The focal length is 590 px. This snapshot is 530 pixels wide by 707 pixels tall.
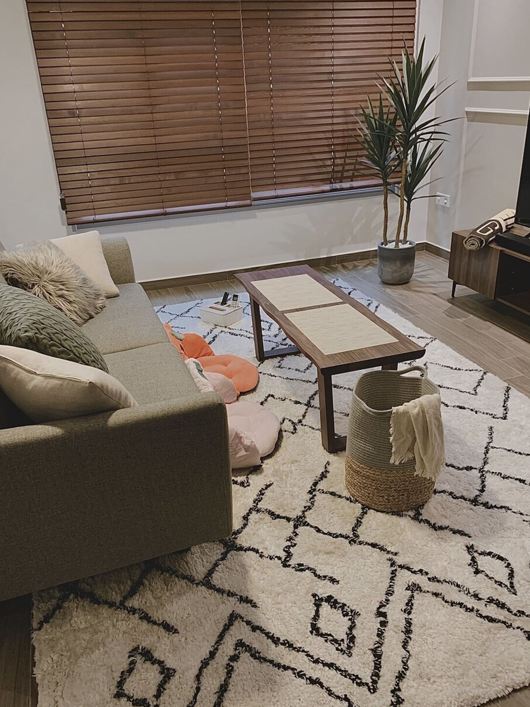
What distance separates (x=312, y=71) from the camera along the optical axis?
4.13m

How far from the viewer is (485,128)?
12.9 feet

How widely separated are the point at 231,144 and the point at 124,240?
134 cm

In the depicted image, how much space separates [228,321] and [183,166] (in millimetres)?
1262

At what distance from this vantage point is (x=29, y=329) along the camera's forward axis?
1614mm

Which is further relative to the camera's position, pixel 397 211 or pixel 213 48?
pixel 397 211

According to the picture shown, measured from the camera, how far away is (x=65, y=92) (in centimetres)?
372

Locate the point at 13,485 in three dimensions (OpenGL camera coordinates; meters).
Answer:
(-0.58, -0.31, -1.38)

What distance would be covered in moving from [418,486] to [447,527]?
0.51 feet

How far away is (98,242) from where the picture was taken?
3030 mm

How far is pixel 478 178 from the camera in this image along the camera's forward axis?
4.09m

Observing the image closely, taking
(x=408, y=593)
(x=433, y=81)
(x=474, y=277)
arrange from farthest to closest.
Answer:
(x=433, y=81) → (x=474, y=277) → (x=408, y=593)

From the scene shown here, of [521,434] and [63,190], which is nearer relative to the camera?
[521,434]

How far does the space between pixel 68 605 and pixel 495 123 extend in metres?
3.72

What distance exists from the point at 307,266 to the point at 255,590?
210 cm

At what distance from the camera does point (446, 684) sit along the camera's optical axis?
1397 mm

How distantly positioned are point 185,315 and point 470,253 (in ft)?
5.96

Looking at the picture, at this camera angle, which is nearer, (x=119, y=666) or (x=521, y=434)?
(x=119, y=666)

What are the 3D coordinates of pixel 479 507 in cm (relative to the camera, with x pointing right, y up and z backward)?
(72, -52, -197)

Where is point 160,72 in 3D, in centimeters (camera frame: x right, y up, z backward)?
(-67, 181, -384)

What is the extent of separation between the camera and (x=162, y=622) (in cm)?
160

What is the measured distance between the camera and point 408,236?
4836 mm

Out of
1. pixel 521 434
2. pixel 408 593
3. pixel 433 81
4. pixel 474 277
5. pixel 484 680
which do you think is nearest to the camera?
pixel 484 680
